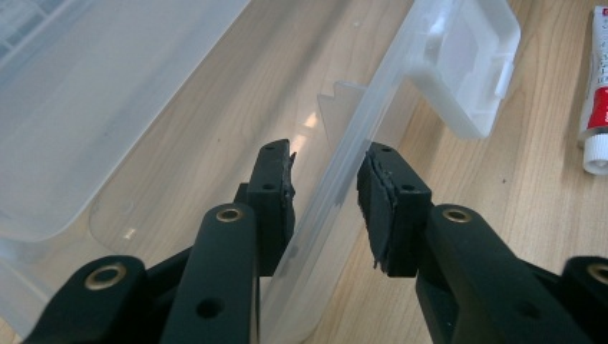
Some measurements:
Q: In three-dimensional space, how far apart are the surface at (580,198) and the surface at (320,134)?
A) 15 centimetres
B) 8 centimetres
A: A) 15 centimetres
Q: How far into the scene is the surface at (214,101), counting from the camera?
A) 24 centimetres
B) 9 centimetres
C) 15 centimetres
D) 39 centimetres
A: A) 24 centimetres
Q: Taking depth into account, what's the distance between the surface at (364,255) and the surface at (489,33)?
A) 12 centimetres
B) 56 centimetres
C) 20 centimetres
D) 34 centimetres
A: A) 12 centimetres
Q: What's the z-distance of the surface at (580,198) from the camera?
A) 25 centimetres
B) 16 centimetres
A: B) 16 centimetres
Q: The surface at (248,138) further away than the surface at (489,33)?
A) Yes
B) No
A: A) Yes
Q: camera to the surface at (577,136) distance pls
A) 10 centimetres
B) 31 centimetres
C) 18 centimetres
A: C) 18 centimetres
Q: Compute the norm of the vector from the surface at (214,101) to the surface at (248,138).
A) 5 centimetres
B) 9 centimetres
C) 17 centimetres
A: A) 5 centimetres
